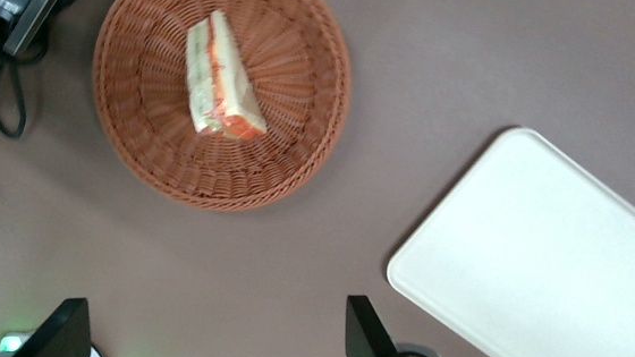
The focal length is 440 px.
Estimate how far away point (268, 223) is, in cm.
59.3
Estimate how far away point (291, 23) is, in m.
0.516
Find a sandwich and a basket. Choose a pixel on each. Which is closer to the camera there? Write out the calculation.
Sandwich: pixel (218, 81), depth ≈ 44.9 cm
Basket: pixel (136, 16), depth ≈ 50.4 cm
Depths: 44.9 < 50.4
Answer: sandwich
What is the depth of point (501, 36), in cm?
51.6
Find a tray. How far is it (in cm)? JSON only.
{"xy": [526, 266], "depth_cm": 57.7}
